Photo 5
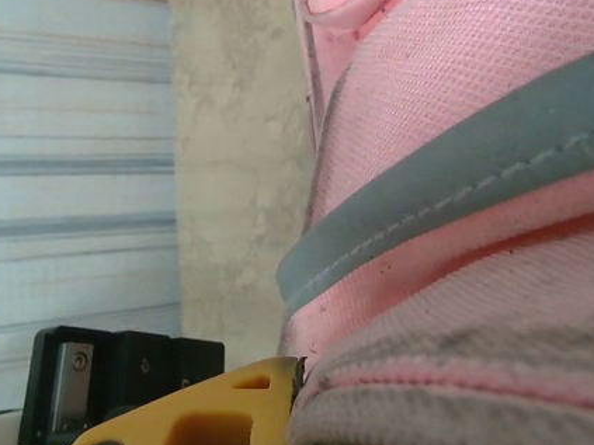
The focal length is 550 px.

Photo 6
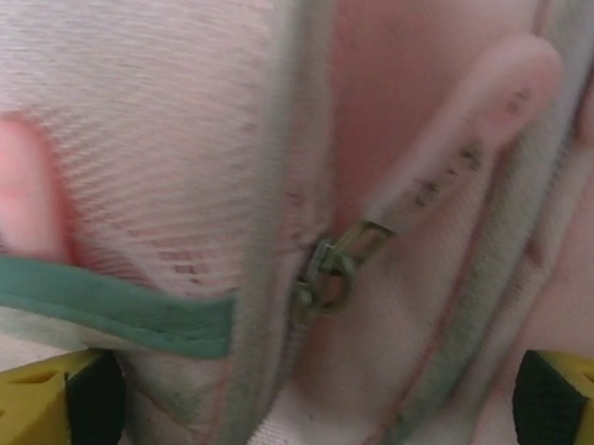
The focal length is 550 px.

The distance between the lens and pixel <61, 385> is 8.1 centimeters.
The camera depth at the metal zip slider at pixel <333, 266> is 8.6 centimeters.
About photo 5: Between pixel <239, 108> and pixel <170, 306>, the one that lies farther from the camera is pixel <170, 306>.
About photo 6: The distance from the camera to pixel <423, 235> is 8.6 centimeters.
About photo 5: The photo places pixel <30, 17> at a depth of 60.6 centimeters.
